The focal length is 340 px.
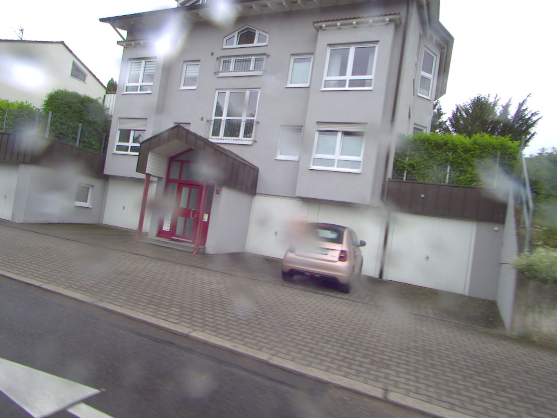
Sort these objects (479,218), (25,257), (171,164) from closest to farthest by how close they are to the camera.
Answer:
(25,257), (479,218), (171,164)

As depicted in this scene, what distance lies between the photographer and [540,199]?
7921 mm

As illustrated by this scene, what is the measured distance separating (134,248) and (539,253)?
401 inches

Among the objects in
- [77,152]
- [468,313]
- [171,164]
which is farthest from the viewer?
[77,152]

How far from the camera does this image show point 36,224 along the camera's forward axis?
531 inches

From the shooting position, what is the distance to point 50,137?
1520 centimetres

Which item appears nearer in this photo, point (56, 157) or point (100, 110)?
point (56, 157)

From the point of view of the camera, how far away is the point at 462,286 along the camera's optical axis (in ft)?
35.7

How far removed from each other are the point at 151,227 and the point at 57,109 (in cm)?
646

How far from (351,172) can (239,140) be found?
16.3 feet

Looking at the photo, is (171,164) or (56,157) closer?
(171,164)

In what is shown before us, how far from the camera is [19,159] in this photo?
43.7 feet

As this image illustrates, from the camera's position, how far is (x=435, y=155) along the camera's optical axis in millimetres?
12008

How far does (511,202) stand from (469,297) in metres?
2.91

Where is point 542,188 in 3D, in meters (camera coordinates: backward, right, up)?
(-8.09, 6.03, 0.44)

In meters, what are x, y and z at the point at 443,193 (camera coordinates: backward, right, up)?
(-11.16, 5.26, 0.46)

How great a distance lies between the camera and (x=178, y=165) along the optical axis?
13.2 m

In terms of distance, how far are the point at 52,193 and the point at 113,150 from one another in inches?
133

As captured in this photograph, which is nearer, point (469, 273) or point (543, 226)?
point (543, 226)

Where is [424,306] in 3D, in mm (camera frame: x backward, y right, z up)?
(-7723, 3252, -2103)

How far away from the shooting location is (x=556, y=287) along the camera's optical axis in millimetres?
5972

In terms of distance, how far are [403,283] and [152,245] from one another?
851 centimetres

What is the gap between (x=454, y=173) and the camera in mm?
11725
